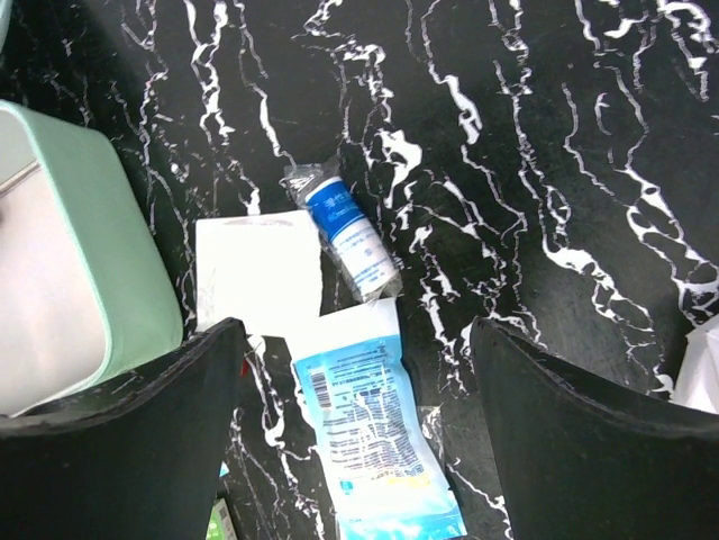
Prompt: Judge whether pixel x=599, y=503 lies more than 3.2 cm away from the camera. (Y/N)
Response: Y.

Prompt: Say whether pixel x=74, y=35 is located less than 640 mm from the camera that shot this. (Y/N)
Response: Y.

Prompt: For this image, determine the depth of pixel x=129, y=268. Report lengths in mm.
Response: 334 mm.

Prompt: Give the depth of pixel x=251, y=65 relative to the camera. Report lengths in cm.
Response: 35.3 cm.

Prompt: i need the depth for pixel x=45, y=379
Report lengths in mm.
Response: 411 mm.

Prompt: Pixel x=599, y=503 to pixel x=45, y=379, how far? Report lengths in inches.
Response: 19.1 in.

